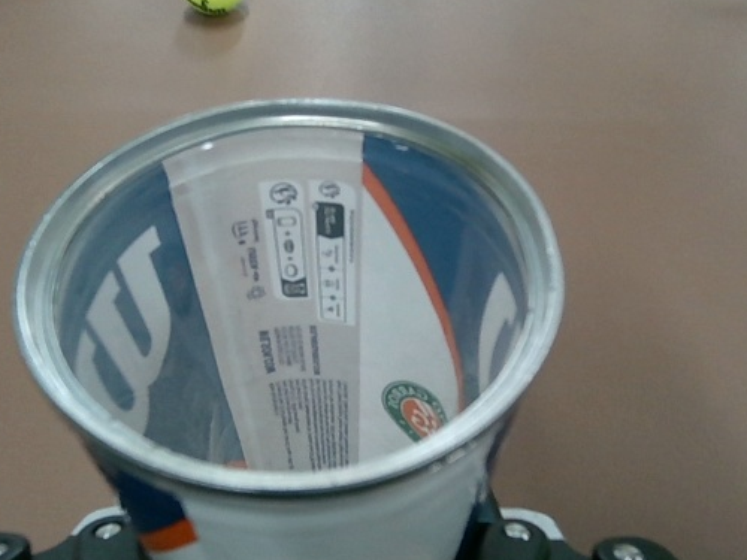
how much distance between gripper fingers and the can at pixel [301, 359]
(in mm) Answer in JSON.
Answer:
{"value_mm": 39}
